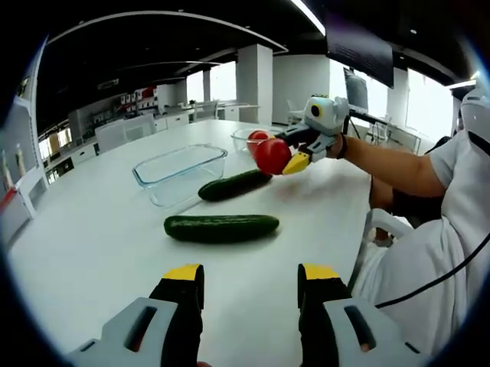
At a 10 centimetres opening, is the red tomato at (272, 153) too wide for the gripper fingers? Yes or no? -> No.
The red tomato at (272, 153) stays where it is. Does the cucumber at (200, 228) need to move up or down in the image to get there? -> Up.
